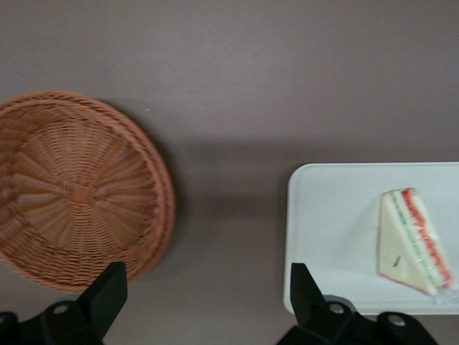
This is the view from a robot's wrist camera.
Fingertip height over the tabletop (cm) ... 26.6
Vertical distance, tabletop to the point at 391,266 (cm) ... 3.7
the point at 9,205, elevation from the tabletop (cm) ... 2.0
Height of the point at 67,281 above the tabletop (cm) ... 4.6
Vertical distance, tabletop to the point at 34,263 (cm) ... 4.0
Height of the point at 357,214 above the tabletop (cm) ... 0.0
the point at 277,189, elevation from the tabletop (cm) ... 0.0
